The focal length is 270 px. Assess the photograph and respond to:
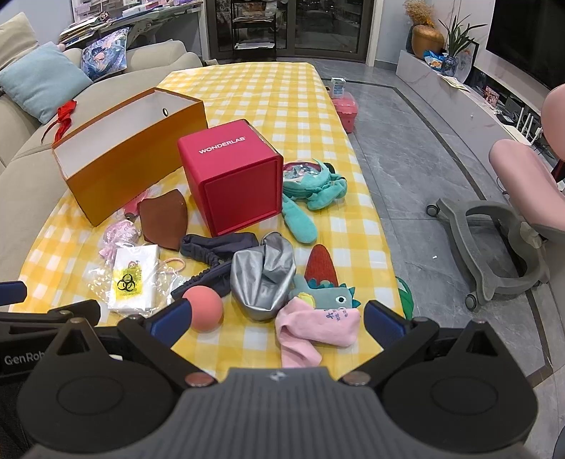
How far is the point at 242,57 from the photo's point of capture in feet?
7.158

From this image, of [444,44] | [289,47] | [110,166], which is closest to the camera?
[110,166]

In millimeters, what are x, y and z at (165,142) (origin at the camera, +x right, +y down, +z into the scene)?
(-206, -156, 428)

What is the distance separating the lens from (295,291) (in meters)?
0.301

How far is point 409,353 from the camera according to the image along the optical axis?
0.070 metres

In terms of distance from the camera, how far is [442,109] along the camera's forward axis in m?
1.573

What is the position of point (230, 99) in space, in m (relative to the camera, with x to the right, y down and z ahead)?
(-0.146, -0.373, 0.692)

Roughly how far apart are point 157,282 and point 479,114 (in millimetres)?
1796

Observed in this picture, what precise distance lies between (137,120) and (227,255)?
1.468 feet

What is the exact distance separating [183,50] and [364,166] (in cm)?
118.8

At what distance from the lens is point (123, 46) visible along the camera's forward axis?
0.984m

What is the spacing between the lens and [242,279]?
0.306m

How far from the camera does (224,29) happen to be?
2064 millimetres

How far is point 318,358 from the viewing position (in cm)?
26.5

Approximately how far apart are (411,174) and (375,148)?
237 millimetres

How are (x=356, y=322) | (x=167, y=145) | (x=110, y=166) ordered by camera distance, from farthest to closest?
(x=167, y=145)
(x=110, y=166)
(x=356, y=322)

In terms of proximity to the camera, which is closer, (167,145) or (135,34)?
(167,145)

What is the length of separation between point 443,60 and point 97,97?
222.0 centimetres

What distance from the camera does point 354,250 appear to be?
371 millimetres

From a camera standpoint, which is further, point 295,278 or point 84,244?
point 84,244

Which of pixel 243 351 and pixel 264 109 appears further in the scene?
pixel 264 109

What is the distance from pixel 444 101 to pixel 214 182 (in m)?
1.958

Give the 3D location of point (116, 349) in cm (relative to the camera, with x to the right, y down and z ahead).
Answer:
(-6.2, 4.4, 7.9)
